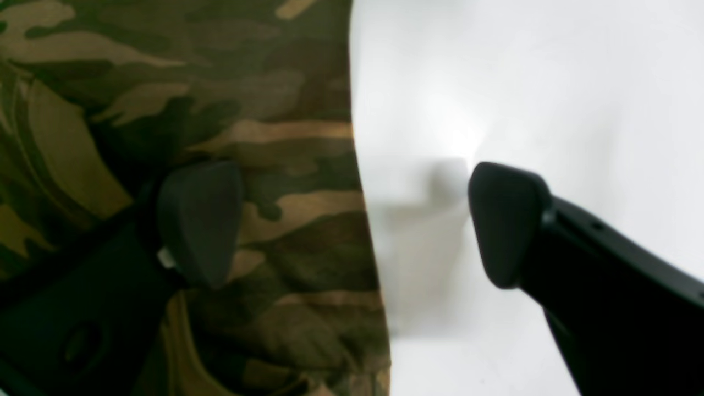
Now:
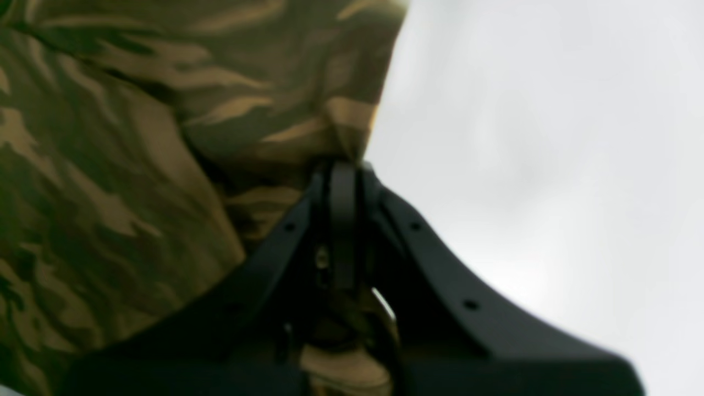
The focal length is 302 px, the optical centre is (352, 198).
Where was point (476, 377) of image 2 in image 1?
on the gripper
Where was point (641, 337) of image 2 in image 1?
out of view
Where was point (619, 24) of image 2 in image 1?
out of view
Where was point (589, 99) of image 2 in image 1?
out of view
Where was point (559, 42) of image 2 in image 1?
out of view
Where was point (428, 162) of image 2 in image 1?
out of view
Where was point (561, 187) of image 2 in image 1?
out of view
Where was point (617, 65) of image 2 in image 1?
out of view
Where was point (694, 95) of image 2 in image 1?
out of view
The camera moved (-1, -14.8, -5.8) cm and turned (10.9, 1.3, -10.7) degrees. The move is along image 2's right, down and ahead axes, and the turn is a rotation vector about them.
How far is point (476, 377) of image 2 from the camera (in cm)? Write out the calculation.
In image 1: it moves with the camera, so can't triangulate
Estimated depth ≈ 3.7 cm
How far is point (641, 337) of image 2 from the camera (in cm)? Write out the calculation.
In image 1: out of view, so can't triangulate
Estimated depth ≈ 17.0 cm
